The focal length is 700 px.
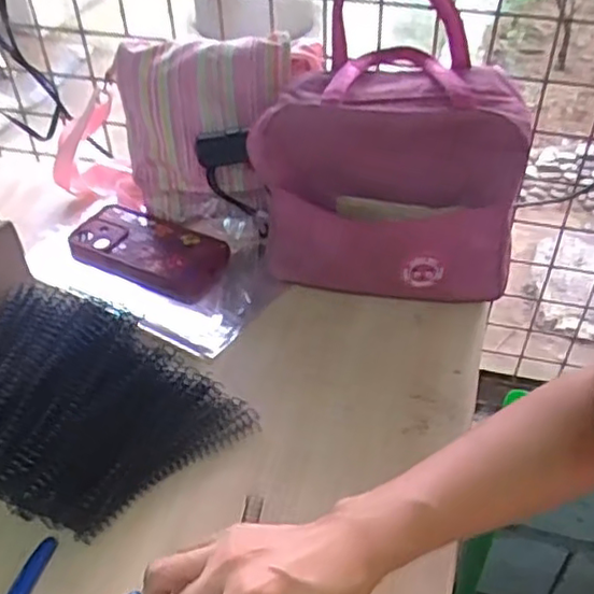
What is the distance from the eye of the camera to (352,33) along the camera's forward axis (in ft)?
2.804

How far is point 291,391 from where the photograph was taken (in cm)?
62.7

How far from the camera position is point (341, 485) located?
552 millimetres

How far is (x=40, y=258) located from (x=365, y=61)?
0.428 meters

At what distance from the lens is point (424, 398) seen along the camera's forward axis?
61.4cm

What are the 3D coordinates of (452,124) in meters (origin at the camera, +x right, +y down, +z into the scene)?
(0.137, -0.150, 0.627)

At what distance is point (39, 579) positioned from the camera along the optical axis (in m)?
0.493

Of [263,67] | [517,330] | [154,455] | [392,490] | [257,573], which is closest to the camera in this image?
[257,573]

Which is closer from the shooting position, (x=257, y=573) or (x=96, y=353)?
(x=257, y=573)

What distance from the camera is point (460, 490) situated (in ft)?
1.343

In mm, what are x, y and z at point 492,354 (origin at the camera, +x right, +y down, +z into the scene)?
(289, 86, 1026)

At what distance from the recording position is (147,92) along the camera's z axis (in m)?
0.767

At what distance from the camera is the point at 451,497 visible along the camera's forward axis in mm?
404

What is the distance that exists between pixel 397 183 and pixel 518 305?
1.252 feet

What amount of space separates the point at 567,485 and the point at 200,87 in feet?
1.790

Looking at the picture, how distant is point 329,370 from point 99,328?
212 mm

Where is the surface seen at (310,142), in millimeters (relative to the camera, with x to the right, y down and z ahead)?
(13, -143, 665)

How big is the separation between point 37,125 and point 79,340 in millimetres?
483

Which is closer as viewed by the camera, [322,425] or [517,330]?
[322,425]

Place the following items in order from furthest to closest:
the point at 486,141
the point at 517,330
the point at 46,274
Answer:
1. the point at 517,330
2. the point at 46,274
3. the point at 486,141

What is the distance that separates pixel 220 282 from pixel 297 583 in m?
0.430

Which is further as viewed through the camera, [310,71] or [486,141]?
[310,71]

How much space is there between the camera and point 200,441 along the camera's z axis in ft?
1.877
